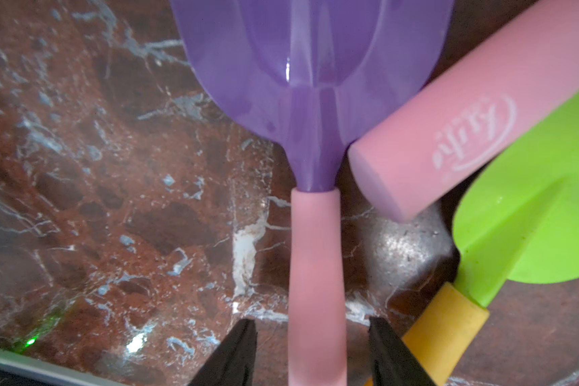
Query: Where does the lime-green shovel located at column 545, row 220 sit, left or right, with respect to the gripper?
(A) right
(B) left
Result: A
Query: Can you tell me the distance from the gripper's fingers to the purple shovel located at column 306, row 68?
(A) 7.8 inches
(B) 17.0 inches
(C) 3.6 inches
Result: C
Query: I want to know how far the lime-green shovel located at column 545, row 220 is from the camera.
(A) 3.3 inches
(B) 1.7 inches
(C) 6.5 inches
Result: A
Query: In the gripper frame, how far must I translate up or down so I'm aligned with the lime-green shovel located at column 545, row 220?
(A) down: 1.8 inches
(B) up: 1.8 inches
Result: B
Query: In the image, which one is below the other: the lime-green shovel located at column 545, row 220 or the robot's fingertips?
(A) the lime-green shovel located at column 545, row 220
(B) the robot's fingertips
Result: B
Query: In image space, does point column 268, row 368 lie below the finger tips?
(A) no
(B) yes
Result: B
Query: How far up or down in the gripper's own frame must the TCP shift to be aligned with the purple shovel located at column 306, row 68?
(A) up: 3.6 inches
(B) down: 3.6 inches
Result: A
